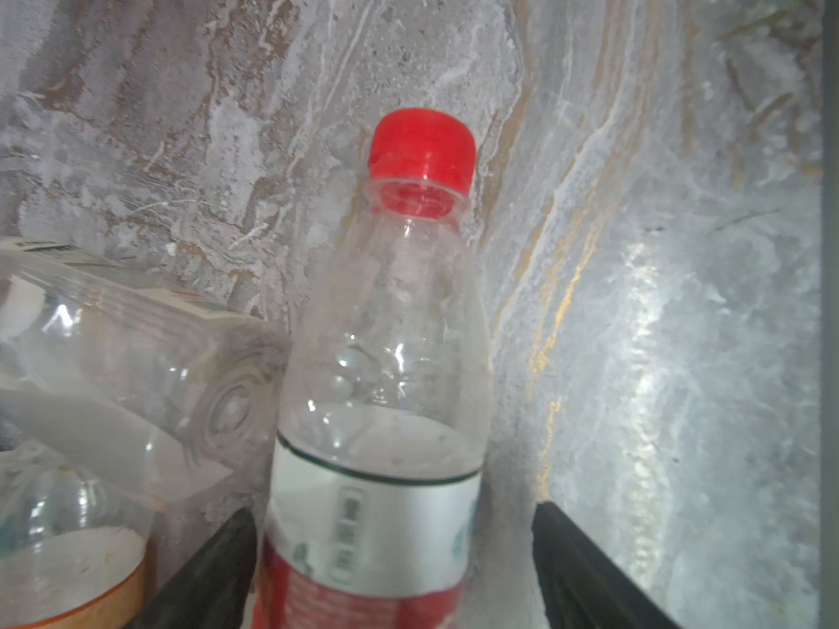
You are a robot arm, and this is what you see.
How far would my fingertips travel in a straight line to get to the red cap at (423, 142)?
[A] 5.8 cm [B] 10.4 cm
[B]
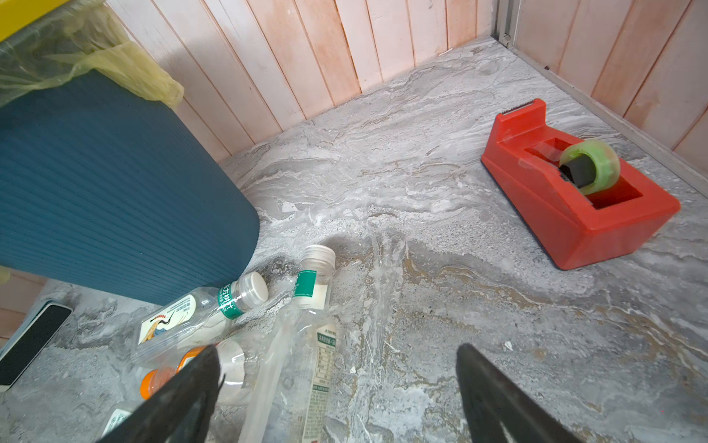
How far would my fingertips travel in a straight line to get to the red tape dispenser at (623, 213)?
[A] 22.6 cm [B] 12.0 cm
[A]
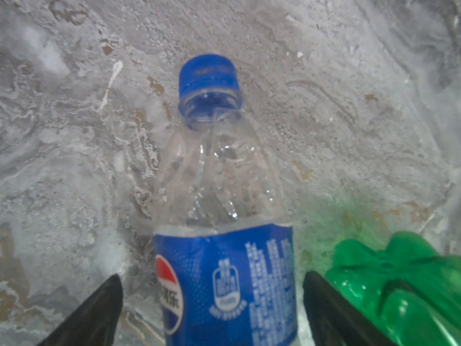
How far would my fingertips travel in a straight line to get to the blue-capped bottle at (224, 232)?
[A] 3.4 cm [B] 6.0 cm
[A]
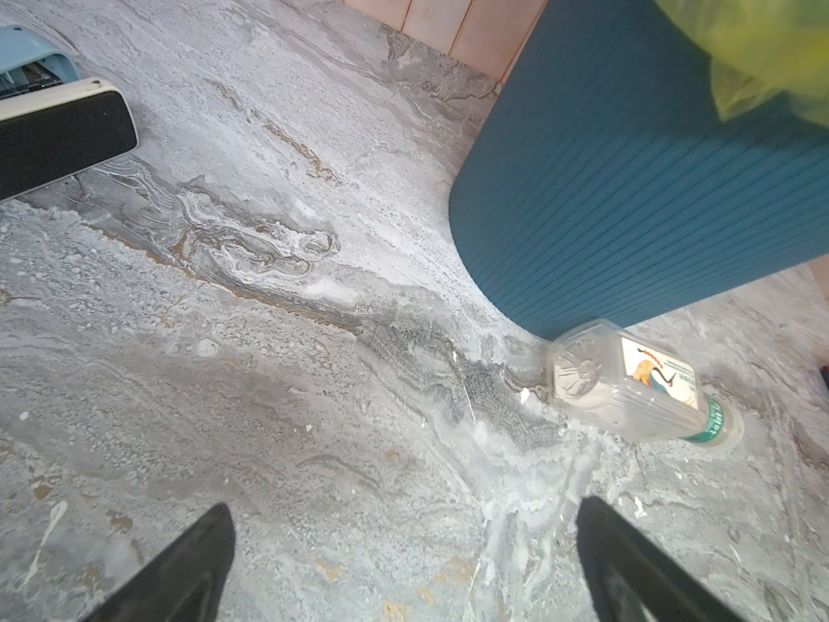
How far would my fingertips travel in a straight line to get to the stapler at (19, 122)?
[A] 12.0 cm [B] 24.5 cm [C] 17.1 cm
[B]
